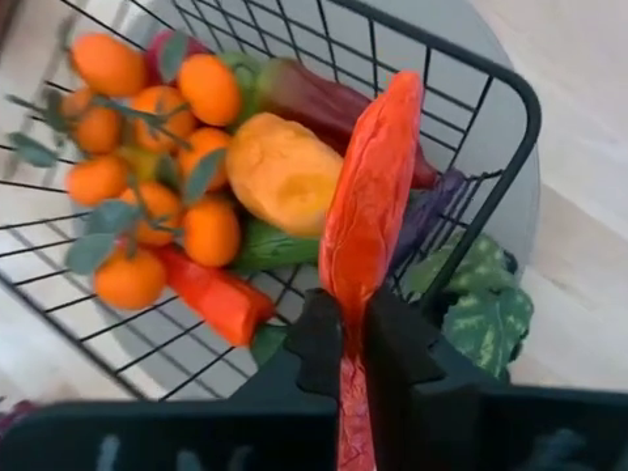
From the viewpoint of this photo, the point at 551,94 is 10.8 inches away.
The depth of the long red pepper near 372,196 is 3.8 inches.
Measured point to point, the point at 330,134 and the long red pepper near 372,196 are 6.4 inches apart.
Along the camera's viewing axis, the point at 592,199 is 10.6 inches out.
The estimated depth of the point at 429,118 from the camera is 11.6 inches.
